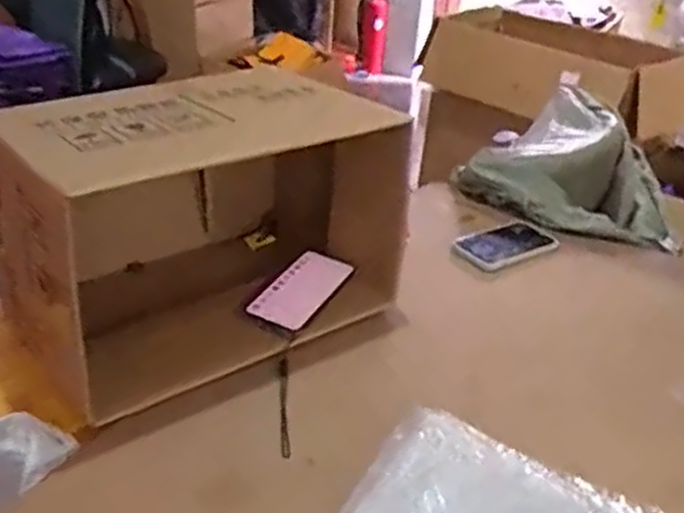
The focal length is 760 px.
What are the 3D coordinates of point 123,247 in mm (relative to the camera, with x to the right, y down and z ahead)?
(-295, -13, 1027)

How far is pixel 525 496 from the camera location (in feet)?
2.344

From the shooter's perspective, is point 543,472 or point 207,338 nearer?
point 543,472

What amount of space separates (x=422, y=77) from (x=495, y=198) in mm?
1598

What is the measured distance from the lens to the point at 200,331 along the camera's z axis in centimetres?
85.0

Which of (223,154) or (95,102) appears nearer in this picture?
(223,154)

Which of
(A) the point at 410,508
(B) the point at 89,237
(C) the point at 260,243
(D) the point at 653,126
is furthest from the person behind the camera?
(D) the point at 653,126

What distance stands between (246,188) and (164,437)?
0.440 metres

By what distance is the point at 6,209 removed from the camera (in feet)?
2.474

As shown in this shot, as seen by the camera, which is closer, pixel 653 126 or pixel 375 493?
pixel 375 493

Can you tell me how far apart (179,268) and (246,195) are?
0.141 metres

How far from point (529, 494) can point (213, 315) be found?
0.390 meters

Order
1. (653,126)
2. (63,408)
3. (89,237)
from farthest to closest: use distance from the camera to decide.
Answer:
(653,126) > (89,237) > (63,408)

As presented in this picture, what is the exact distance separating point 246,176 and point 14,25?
155.1 cm

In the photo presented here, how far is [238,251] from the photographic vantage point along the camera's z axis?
1119 mm

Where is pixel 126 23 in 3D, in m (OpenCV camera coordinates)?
(-0.621, -0.670, 2.188)

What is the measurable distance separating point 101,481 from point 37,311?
224 mm

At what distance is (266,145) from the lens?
2.469 feet

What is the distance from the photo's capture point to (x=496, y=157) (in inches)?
49.47

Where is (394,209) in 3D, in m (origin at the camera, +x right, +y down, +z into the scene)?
(0.068, -0.060, 0.975)

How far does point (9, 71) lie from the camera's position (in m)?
2.286

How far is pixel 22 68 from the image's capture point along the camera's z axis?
2.240m

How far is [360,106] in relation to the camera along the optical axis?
844 mm
